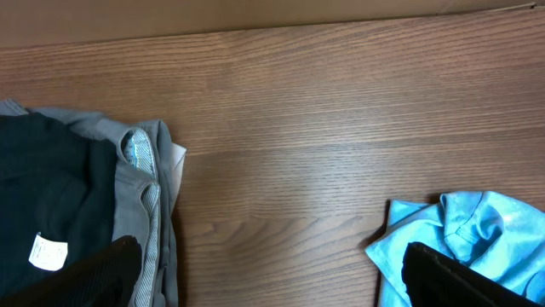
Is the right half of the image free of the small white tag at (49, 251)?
Yes.
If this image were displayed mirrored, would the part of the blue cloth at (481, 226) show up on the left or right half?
Left.
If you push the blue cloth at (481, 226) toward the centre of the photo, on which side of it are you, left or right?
Right.
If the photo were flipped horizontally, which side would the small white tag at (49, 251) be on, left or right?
Right.
